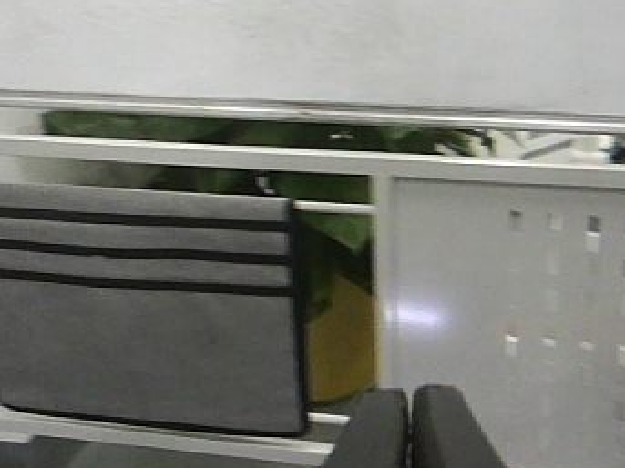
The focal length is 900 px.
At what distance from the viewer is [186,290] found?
40.01 inches

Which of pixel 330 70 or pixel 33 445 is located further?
pixel 33 445

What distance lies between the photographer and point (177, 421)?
109.5 cm

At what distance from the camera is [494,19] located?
2.758 ft

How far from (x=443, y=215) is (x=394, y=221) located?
0.052 meters

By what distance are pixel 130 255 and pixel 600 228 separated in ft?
1.662

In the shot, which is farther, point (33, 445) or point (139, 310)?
point (33, 445)

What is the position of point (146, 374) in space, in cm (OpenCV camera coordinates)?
(-19.1, 16.3, 107.9)

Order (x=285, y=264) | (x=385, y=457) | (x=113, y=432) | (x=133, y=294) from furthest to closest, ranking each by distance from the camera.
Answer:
(x=113, y=432) → (x=133, y=294) → (x=285, y=264) → (x=385, y=457)

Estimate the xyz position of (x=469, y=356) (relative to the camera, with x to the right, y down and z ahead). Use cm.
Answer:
(17.0, 13.3, 97.1)

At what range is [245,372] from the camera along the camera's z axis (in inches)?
40.90

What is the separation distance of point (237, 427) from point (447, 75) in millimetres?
484

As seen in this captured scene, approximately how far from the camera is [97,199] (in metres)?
1.013

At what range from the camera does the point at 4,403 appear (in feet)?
3.821

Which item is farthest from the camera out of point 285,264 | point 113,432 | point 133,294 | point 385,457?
point 113,432

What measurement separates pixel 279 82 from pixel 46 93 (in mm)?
257

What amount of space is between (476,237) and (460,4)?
0.772 feet

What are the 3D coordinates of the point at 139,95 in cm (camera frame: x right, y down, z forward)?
(-17.8, -14.4, 96.2)

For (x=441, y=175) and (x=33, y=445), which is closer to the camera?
(x=441, y=175)

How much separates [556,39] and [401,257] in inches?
10.85

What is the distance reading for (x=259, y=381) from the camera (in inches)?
40.88

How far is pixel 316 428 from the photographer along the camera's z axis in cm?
114.1

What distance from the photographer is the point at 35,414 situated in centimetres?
117.3
